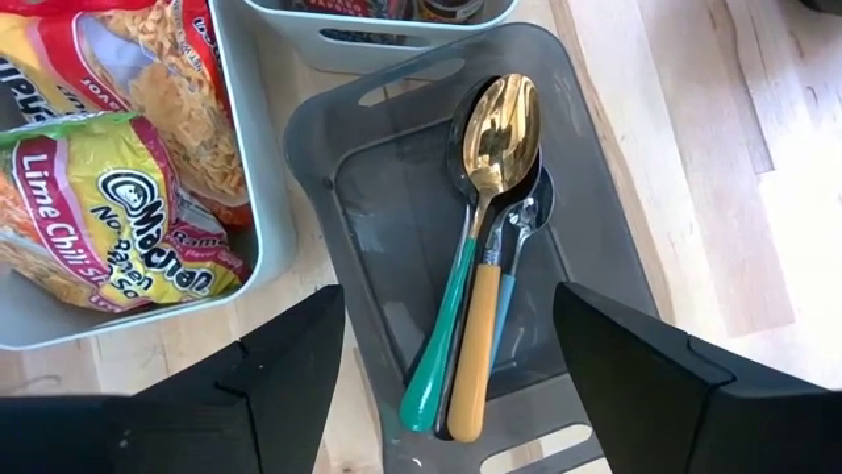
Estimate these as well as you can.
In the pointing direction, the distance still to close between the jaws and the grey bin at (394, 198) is 6.7 inches.
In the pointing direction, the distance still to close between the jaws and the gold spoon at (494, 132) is 5.5 inches.
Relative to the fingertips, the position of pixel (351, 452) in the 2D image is lower.
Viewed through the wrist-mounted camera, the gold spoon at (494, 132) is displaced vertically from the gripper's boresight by 1.0 inches up.
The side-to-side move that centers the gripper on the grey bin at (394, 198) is 1.0 inches to the left.
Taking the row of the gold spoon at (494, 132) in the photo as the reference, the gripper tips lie below it.
